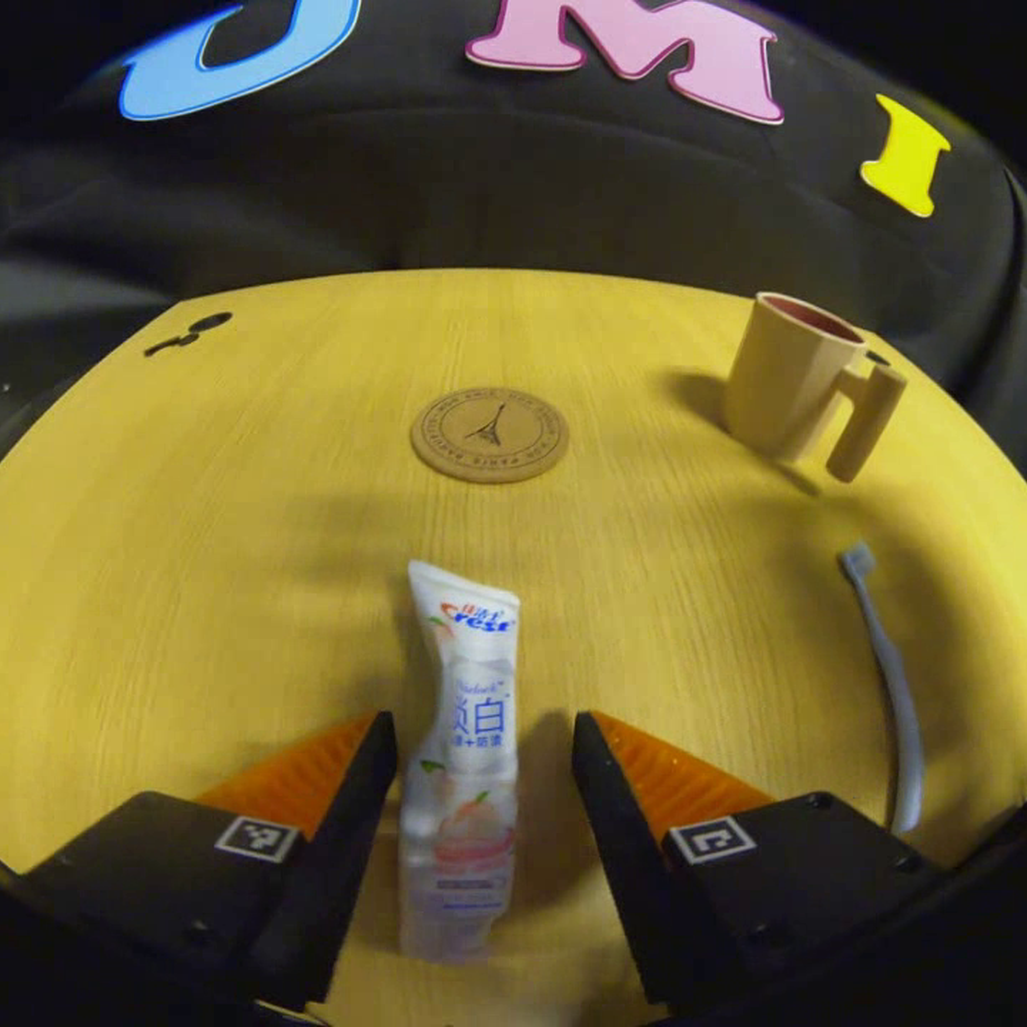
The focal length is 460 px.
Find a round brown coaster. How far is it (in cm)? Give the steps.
Pixel: (489, 434)
Edge pixels: (411, 435), (566, 435)
Size in the image = 566 − 411 = 155 px
Physical size ≈ 9.0 cm
Depth = focal length × physical size ÷ size in the image = 460 × 9.0 ÷ 155 = 26.7 cm
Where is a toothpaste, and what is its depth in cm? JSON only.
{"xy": [462, 756], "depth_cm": 11.9}
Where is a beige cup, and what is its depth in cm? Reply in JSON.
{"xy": [795, 378], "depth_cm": 20.8}
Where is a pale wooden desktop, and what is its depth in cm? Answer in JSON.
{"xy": [174, 571], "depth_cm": 18.6}
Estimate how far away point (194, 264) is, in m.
0.409
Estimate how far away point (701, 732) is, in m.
0.145
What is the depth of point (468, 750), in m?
0.120
